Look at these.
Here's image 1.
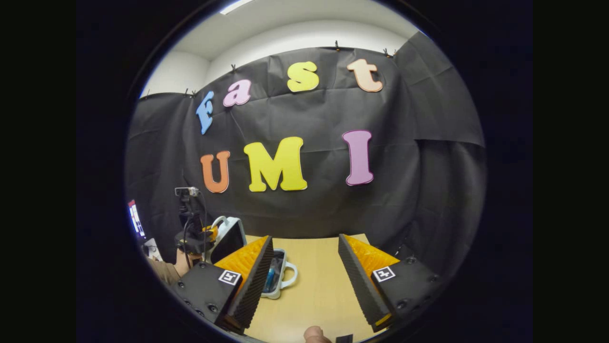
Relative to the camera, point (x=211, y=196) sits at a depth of 41.2 inches.
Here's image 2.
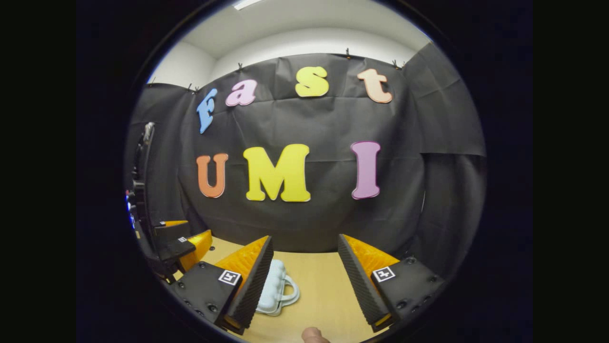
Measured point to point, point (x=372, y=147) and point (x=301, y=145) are 14.6 inches apart.
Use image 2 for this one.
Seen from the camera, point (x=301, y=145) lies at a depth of 30.6 inches.
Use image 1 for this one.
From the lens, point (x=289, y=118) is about 31.4 inches away.
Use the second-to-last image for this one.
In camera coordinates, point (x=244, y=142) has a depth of 35.1 inches.
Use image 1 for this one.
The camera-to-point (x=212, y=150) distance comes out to 38.2 inches.
